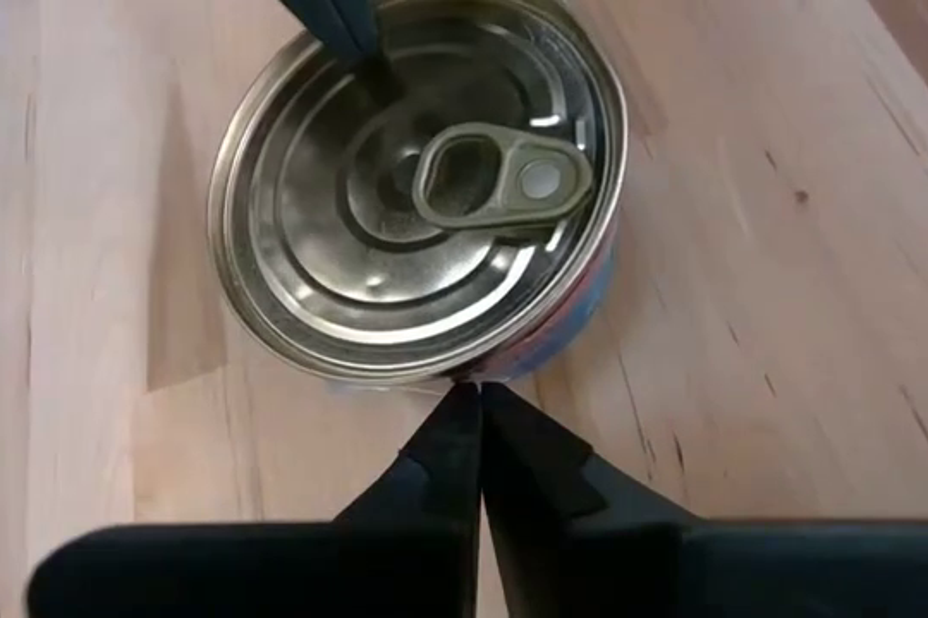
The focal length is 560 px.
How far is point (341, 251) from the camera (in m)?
0.112
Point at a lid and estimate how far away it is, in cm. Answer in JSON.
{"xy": [380, 294], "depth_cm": 10.6}
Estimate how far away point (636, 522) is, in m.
0.058
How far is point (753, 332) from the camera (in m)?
0.117
